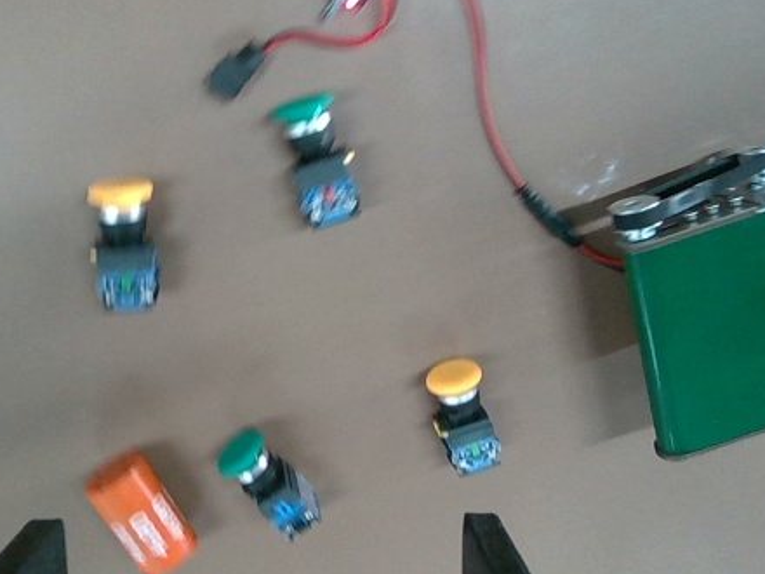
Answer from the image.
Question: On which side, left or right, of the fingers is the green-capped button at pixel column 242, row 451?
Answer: Left

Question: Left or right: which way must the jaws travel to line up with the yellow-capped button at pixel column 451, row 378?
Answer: Right

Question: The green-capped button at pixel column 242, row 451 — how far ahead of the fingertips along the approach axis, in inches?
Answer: 11.6 in

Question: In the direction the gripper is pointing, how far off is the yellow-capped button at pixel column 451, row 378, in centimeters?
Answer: 30.2 cm

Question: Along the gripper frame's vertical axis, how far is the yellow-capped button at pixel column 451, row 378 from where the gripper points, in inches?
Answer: 1.4 in down

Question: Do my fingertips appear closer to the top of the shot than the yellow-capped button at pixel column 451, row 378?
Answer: No

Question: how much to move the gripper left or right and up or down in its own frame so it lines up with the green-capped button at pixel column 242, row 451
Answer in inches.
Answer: 1.5 in left, 3.3 in down

